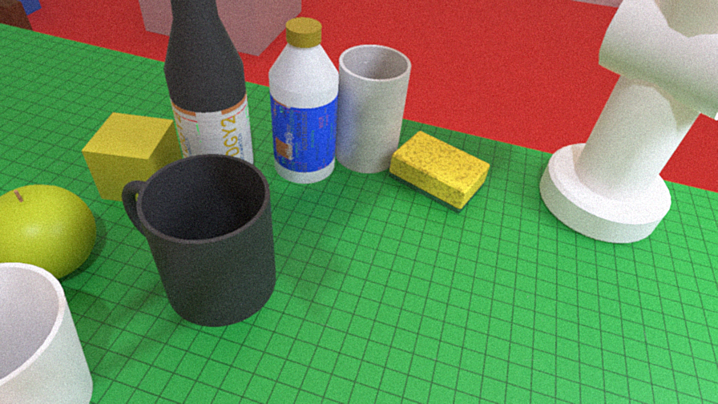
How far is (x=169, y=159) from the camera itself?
46.1cm

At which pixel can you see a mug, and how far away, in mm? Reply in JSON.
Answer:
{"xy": [370, 107], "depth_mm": 455}

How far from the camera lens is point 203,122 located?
0.38 m

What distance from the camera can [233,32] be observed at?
2363 millimetres

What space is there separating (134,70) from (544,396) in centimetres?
58.7

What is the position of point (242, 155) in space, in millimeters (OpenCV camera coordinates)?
(-101, -40, 423)

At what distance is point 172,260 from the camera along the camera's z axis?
31.9 centimetres

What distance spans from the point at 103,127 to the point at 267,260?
0.21 m

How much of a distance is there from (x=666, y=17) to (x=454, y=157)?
0.684 ft

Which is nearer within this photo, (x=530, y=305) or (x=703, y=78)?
(x=703, y=78)

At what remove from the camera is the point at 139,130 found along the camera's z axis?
0.44 meters

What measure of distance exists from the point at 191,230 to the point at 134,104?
9.69 inches

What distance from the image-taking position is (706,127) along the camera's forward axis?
2.27 metres

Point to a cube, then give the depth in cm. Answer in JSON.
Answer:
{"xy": [130, 151], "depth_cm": 42.2}

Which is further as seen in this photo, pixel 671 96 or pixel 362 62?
pixel 362 62

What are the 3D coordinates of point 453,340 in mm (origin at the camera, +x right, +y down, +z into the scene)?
(74, 108, 381)

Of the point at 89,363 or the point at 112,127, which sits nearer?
the point at 89,363

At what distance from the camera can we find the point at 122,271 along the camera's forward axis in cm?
40.4

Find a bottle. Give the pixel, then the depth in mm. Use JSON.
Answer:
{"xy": [304, 105], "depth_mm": 429}

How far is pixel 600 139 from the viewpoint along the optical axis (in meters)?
0.44
